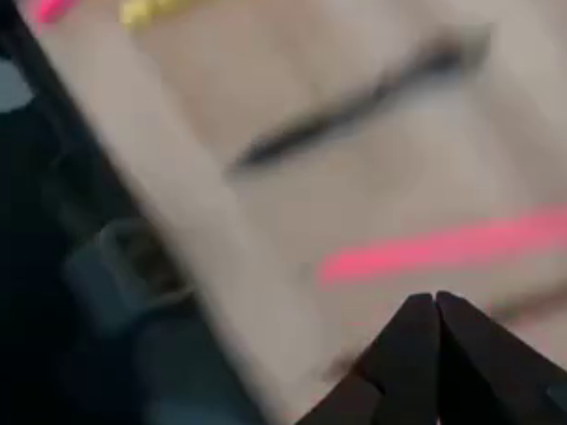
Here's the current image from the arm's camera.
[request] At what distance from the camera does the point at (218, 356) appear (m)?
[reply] 0.319 meters
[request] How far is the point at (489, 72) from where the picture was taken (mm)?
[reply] 271 millimeters
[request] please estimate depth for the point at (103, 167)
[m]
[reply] 0.342 meters
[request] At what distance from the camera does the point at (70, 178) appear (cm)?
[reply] 33.4 centimeters
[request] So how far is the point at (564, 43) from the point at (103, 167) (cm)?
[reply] 24.3 centimeters
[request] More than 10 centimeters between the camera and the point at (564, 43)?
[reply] yes
